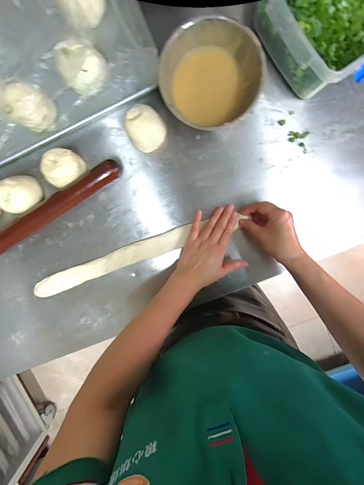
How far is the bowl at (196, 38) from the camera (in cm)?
39.2
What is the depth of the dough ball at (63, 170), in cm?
43.0
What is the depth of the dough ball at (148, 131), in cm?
41.7
